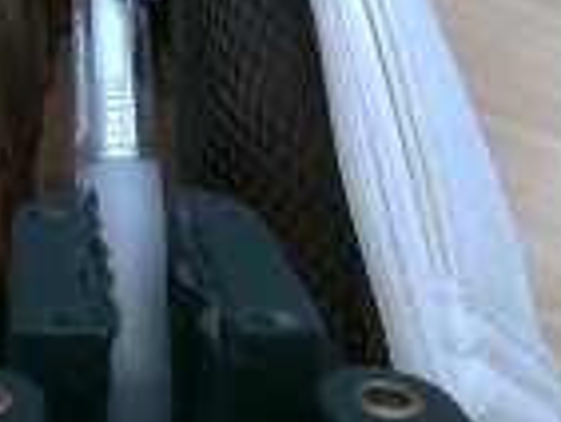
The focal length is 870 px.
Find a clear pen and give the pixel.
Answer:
[109, 33]

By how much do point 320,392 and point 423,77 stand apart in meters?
0.058

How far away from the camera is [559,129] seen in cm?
27.2

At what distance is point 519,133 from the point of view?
0.270m

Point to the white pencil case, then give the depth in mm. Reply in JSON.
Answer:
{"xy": [387, 133], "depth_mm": 113}

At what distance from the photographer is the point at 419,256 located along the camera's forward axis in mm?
98

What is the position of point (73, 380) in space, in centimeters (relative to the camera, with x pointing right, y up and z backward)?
(-1.8, -1.5, -7.3)

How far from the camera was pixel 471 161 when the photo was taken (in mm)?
118

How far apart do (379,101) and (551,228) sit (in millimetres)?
145

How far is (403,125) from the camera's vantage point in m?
0.114

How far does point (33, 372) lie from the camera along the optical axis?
0.237ft

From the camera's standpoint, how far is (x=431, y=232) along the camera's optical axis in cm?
10.1

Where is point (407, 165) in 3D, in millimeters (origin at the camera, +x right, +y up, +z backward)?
(14, 6, -112)

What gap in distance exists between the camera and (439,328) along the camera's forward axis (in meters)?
0.085
